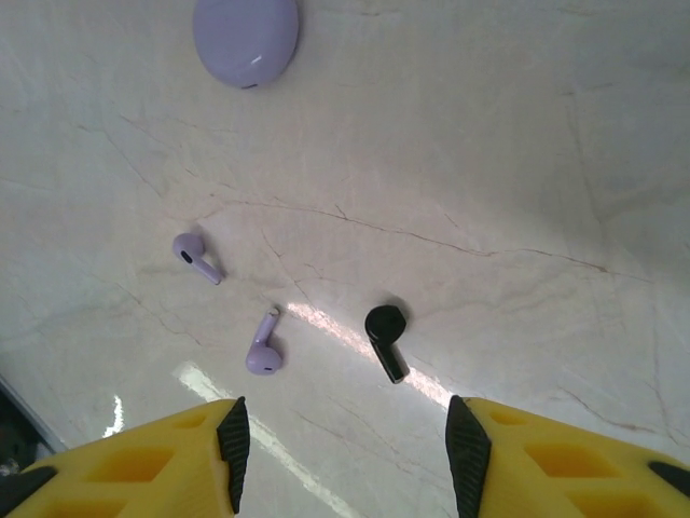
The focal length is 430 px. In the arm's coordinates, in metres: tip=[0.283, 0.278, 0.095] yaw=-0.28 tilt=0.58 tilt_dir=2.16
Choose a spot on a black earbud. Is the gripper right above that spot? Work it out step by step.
Black earbud: at (385, 329)
Where the gripper would land: (439, 330)
Gap right in the image ≈ -0.020 m
Gap up in the image ≈ 0.000 m
Image right, in the arm's axes = (cos(yaw), sin(yaw)) = (cos(-0.28), sin(-0.28)) = (0.961, -0.276)
Image up, in the arm's axes = (-sin(yaw), cos(yaw)) = (0.276, 0.961)
Move = gap right × image right + gap up × image up = -0.020 × (0.961, -0.276) + 0.000 × (0.276, 0.961) = (-0.019, 0.006) m
Target = tip + move = (0.283, 0.278) + (-0.019, 0.006) = (0.264, 0.284) m
Distance to move = √((-0.019)² + 0.006²) = 0.01992 m
Lined up (within 0.02 m)? 0.01992 < 0.02, so yes
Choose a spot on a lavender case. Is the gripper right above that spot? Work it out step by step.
Lavender case: at (246, 40)
Where the gripper would land: (439, 330)
Gap right in the image ≈ -0.073 m
Gap up in the image ≈ 0.115 m
Image right, in the arm's axes = (cos(yaw), sin(yaw)) = (cos(-0.28), sin(-0.28)) = (0.961, -0.276)
Image up, in the arm's axes = (-sin(yaw), cos(yaw)) = (0.276, 0.961)
Move = gap right × image right + gap up × image up = -0.073 × (0.961, -0.276) + 0.115 × (0.276, 0.961) = (-0.038, 0.131) m
Target = tip + move = (0.283, 0.278) + (-0.038, 0.131) = (0.245, 0.409) m
Distance to move = √((-0.038)² + 0.131²) = 0.136 m
Lined up (within 0.02 m)? 0.136 ≥ 0.02, so no
